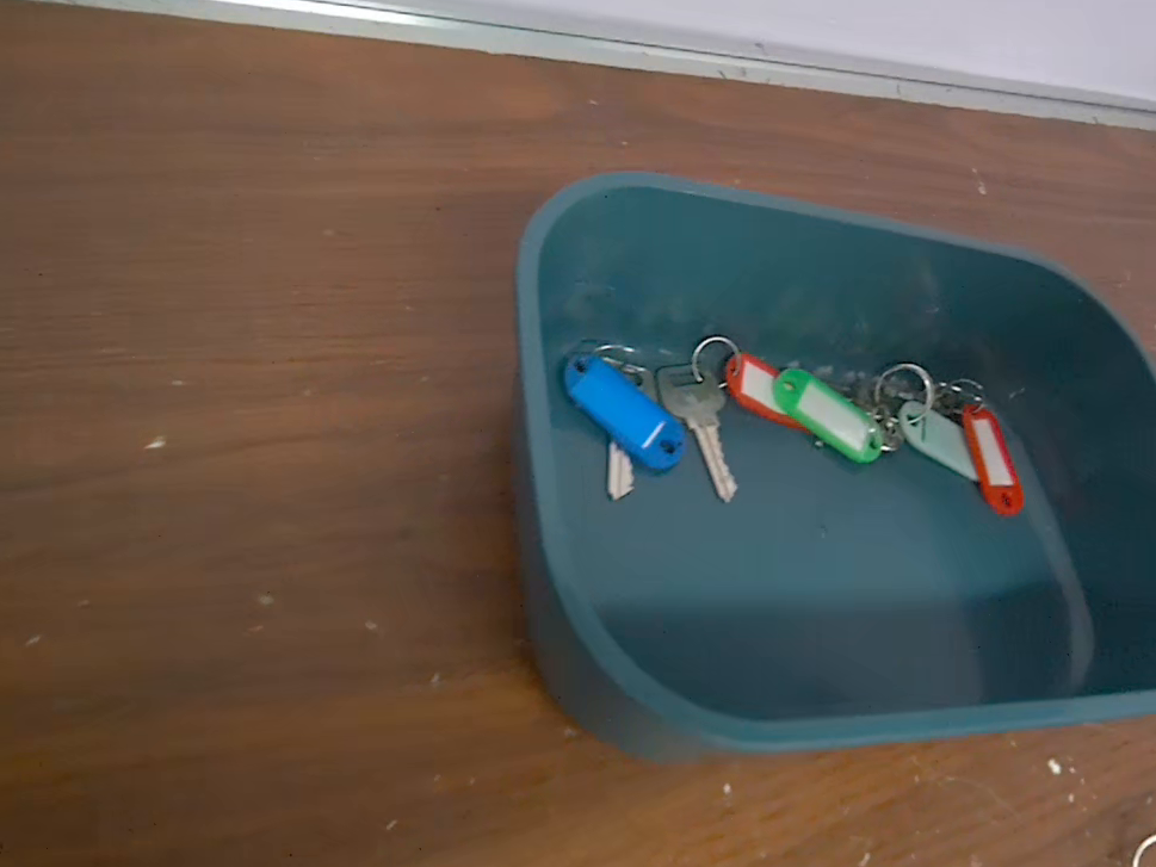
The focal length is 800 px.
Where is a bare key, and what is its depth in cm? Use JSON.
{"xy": [691, 396], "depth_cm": 30.1}
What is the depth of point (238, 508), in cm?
22.7
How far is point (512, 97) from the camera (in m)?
0.354
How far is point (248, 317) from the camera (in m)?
0.257
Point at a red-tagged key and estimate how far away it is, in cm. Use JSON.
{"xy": [986, 435], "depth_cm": 34.3}
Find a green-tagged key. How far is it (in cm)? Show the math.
Pixel: (810, 401)
Edges: (777, 378), (881, 453)
Apparent size = √((881 - 777)² + (453 - 378)²) = 128 px
Real size ≈ 4.9 cm
Depth = focal length × real size / apparent size = 800 × 4.9 / 128 = 30.6 cm
